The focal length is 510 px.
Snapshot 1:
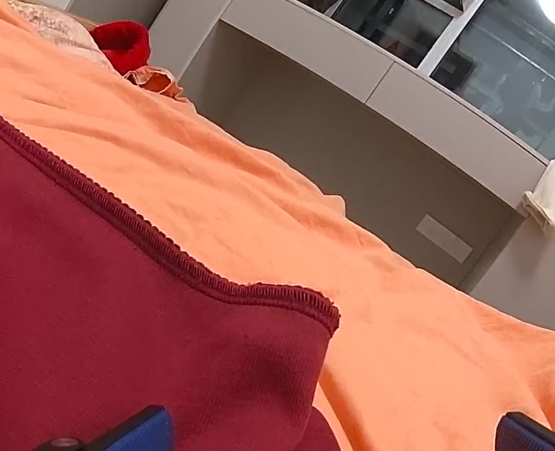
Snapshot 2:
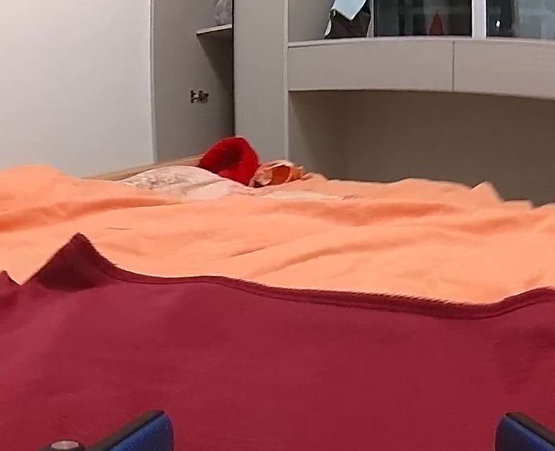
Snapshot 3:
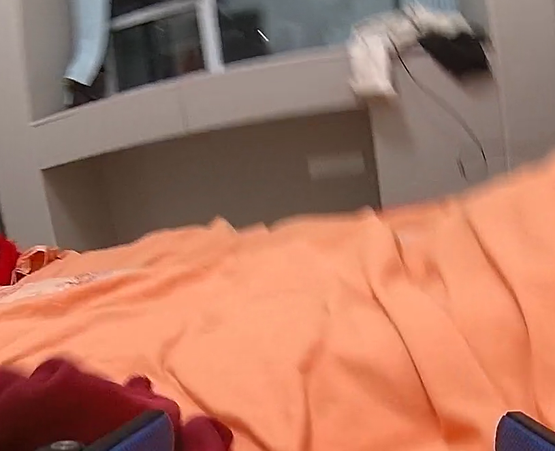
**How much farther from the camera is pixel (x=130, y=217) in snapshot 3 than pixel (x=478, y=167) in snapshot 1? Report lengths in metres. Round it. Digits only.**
0.9

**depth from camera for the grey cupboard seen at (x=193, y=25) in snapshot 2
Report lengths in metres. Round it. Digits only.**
2.3

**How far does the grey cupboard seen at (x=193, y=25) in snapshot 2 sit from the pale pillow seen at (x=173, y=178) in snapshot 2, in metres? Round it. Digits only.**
1.4

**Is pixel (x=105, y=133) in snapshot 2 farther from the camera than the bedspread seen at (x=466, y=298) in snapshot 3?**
yes

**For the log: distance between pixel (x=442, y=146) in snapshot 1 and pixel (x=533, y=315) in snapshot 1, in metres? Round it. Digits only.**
0.6

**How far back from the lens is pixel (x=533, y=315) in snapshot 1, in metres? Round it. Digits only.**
1.5

